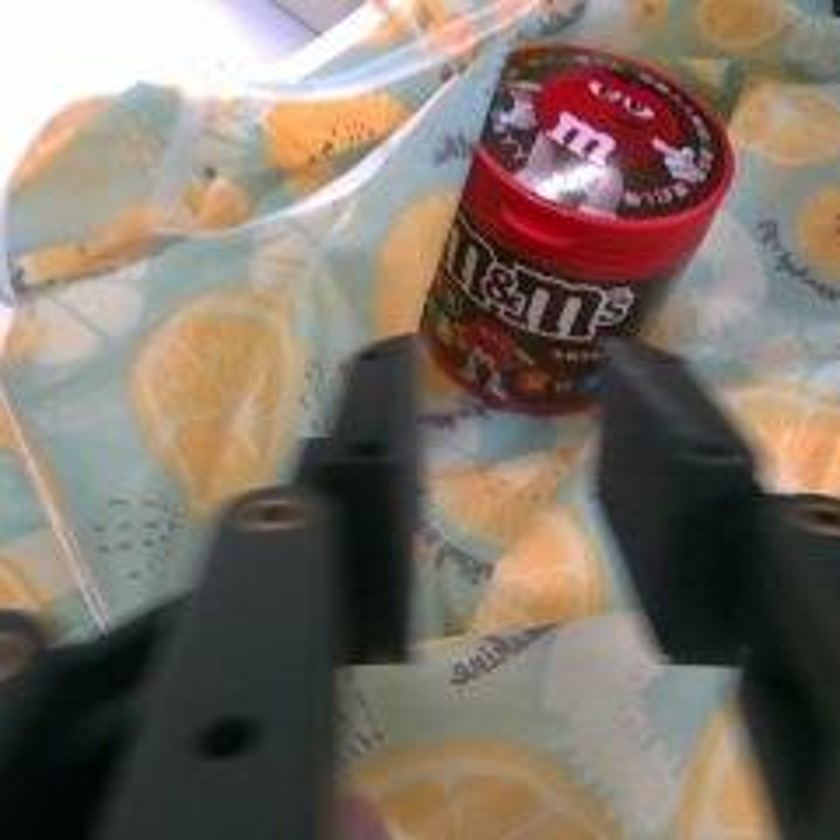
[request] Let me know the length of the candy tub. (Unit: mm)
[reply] roughly 90 mm
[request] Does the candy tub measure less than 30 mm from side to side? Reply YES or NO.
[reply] NO
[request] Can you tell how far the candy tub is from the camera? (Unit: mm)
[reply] roughly 156 mm
